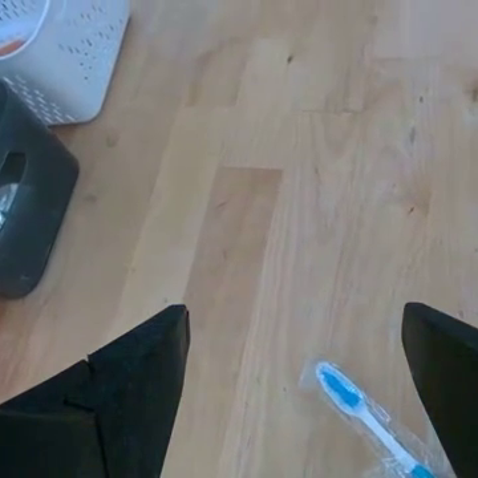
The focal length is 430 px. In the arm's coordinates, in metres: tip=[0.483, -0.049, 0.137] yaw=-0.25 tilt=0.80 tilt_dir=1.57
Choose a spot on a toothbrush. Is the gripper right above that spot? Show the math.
Toothbrush: at (348, 397)
Spot straight below the gripper: (334, 377)
Offset right in the image ≈ 0.006 m
Offset up in the image ≈ -0.010 m
Image right, in the arm's axes = (cos(yaw), sin(yaw)) = (cos(-0.25), sin(-0.25)) = (0.969, -0.247)
Image up, in the arm's axes = (-sin(yaw), cos(yaw)) = (0.247, 0.969)
Move = offset right · image right + offset up · image up = 0.006 · (0.969, -0.247) + (-0.010) · (0.247, 0.969) = (0.003, -0.011) m
New position = tip + move = (0.483, -0.049) + (0.003, -0.011) = (0.486, -0.060) m
Distance to move = √(0.003² + (-0.011)²) = 0.011 m
Lined up (within 0.02 m)? 0.011 < 0.02, so yes
